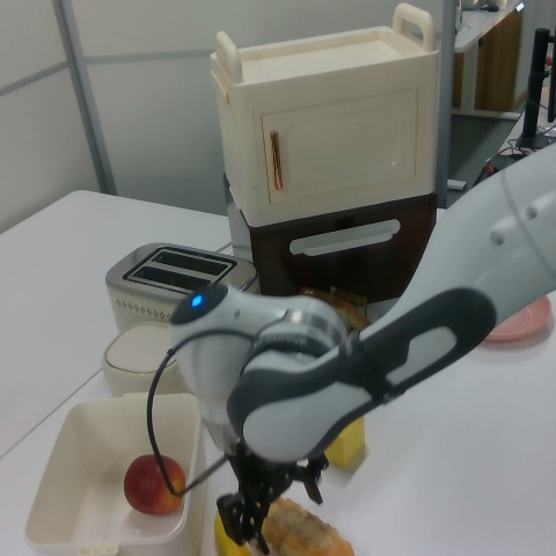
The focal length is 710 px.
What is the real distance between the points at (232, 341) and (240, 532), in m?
0.258
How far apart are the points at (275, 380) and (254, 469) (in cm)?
21.2
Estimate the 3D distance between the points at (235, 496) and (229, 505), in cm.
1.6
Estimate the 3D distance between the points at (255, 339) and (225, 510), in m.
0.232
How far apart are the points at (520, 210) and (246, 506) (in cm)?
49.0
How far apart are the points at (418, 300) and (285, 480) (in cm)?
35.5
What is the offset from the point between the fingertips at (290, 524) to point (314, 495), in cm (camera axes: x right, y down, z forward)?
3.1, -3.4, 0.6
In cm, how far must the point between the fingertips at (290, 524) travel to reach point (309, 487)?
5.2
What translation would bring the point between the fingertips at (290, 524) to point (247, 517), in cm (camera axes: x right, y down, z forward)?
-5.2, -2.2, -3.9
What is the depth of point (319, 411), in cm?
60.5
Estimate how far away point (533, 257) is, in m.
0.555
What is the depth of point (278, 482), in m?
0.836
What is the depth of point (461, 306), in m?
0.557
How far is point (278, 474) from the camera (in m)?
0.795
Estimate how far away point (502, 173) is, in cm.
58.8
